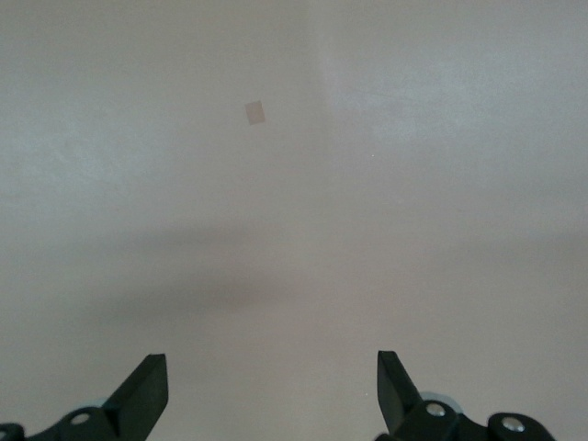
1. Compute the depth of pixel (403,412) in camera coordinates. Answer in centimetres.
11.3 centimetres from the camera.
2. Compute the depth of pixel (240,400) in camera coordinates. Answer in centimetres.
57.9 centimetres from the camera.
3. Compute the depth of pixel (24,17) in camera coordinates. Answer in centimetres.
48.3 centimetres from the camera.
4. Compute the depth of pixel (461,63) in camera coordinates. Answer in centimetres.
48.4 centimetres from the camera.
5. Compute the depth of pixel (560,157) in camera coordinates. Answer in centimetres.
50.3 centimetres from the camera.
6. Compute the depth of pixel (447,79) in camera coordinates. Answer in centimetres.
48.8 centimetres from the camera.
